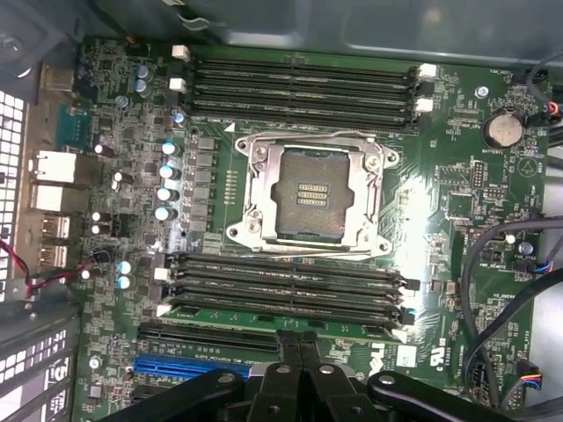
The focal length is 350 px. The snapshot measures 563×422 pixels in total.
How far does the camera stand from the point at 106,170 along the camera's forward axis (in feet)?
0.738

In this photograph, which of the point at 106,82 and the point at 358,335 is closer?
the point at 358,335

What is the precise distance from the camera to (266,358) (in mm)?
219

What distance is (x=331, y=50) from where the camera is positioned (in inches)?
8.57

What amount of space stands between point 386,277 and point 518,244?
8.3cm

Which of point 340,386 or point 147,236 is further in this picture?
point 147,236

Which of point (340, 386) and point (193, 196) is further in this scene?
point (193, 196)

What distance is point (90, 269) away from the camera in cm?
21.7

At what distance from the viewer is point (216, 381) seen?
95 mm

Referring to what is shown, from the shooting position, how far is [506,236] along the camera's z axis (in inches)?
7.97

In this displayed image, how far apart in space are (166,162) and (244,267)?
0.084m

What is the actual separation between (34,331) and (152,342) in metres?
0.065

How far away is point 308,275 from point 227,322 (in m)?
0.057

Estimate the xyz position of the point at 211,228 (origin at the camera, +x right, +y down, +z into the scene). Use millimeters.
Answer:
(-44, 8, 222)

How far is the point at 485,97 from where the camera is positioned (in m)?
0.214

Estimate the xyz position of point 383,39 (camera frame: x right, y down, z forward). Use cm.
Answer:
(6.0, -10.3, 20.2)

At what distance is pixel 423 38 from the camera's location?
196 mm

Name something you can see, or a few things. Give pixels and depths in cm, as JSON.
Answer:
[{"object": "ram", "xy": [281, 315], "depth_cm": 21.4}, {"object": "CPU socket", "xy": [310, 196], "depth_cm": 21.6}]
